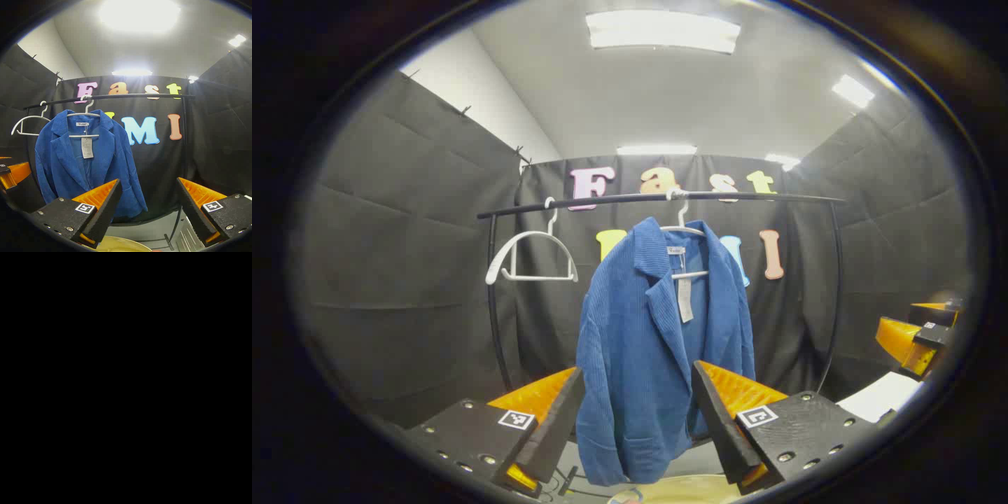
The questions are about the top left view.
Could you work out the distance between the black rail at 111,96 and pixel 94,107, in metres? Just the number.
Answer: 0.701
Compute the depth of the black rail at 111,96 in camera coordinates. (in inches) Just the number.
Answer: 16.3
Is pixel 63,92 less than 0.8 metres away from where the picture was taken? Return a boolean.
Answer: false
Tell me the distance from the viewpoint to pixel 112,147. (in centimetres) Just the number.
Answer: 41.8
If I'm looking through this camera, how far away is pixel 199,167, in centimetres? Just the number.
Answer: 76.8
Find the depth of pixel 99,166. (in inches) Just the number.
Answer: 16.0
